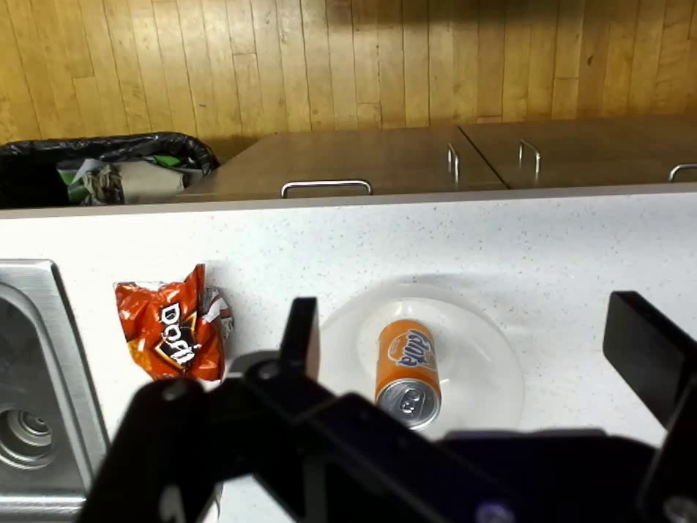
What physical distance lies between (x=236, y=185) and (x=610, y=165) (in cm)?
51.0

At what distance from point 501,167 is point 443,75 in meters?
0.585

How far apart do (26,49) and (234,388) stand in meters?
1.531

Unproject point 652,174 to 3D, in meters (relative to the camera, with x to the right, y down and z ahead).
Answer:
(0.356, -0.101, 0.615)

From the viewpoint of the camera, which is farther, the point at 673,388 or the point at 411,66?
the point at 411,66

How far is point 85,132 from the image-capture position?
1390mm

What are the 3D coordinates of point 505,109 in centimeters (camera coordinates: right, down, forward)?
(37.7, -36.5, 126.9)

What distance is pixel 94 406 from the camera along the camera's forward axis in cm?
60.6

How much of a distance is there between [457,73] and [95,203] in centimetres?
83.6

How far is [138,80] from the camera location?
1326mm

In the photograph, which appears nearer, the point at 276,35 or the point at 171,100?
the point at 276,35

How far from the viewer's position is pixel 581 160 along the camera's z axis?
75.4 centimetres

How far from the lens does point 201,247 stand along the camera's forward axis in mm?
526

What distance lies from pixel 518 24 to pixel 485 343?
946 millimetres

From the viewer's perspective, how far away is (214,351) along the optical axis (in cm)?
50.5

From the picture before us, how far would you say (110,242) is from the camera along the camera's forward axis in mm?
533

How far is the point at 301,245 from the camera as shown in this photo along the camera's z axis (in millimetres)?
517

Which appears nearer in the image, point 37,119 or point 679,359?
point 679,359

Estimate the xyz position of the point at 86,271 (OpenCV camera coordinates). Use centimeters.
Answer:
(-26.5, 1.0, 54.7)

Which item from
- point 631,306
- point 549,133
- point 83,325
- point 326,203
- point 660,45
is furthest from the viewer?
point 660,45

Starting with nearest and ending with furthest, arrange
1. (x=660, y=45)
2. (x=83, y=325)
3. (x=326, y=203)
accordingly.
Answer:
(x=326, y=203)
(x=83, y=325)
(x=660, y=45)

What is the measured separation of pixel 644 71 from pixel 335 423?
1.398 metres

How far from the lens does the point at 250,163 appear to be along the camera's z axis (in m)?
0.918
